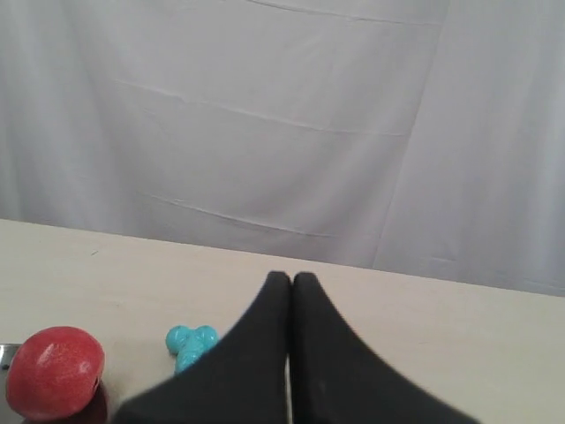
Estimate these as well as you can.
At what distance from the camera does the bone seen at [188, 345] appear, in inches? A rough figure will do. roughly 19 inches
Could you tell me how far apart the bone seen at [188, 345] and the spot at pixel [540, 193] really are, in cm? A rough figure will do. roughly 87 centimetres
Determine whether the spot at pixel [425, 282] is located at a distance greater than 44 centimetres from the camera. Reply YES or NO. YES
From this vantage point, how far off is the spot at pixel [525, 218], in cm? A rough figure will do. roughly 102 centimetres
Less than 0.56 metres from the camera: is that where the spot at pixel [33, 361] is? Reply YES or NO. YES
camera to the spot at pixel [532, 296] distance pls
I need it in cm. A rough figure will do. roughly 69 centimetres
